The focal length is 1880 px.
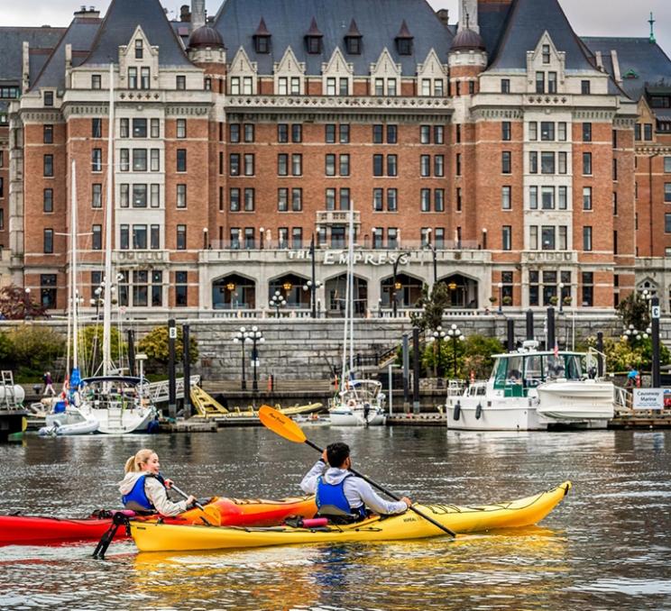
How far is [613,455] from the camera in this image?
63688 millimetres

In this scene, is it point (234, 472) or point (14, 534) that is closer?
point (14, 534)

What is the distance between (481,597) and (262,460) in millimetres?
33145

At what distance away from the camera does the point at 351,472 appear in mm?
36750

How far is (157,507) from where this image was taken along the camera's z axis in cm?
3600

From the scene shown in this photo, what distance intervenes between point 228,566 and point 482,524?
6.19m

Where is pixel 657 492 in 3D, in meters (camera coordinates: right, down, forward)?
(8.44, 4.90, 49.12)

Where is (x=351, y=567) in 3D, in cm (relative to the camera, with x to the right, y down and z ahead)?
(29, 489, 3503)

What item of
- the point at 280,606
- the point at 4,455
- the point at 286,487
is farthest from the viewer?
the point at 4,455

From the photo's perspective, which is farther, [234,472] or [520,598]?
[234,472]

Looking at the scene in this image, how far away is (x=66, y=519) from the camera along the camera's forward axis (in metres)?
37.5

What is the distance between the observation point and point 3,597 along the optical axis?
32500 millimetres

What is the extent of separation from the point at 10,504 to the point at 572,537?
15.7 meters

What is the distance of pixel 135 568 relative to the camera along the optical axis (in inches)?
1379

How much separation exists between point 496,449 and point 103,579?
3684cm

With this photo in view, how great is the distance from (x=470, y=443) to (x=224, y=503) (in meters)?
35.5

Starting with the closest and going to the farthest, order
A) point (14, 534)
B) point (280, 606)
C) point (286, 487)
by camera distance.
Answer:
point (280, 606) < point (14, 534) < point (286, 487)

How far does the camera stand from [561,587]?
33031mm

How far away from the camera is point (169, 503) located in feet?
119

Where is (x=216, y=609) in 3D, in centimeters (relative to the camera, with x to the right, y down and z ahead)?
(-199, 508, 3130)

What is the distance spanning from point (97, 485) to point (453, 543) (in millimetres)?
18198

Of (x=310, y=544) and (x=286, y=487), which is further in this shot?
(x=286, y=487)

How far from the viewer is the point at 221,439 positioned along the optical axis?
7888 cm
